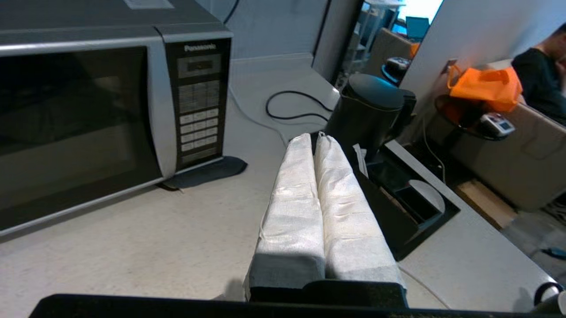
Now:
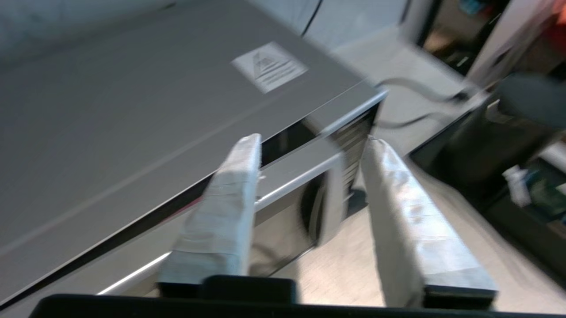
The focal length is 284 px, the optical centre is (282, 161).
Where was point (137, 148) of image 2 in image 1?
out of view
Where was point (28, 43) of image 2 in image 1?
out of view
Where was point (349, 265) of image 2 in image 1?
[202, 219]
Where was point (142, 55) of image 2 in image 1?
out of view
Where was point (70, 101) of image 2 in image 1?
out of view
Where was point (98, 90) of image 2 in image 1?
out of view
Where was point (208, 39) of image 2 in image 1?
out of view
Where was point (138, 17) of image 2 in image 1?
out of view
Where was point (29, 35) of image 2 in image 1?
out of view
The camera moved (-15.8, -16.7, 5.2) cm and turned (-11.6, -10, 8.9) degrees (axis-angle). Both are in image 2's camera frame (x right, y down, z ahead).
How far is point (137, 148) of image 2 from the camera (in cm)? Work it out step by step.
Match in image 1: out of view, so can't triangulate
Depth by eye ≈ 29.2 cm
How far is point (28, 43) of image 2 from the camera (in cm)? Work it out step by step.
Match in image 1: out of view, so can't triangulate
Depth by eye ≈ 41.4 cm
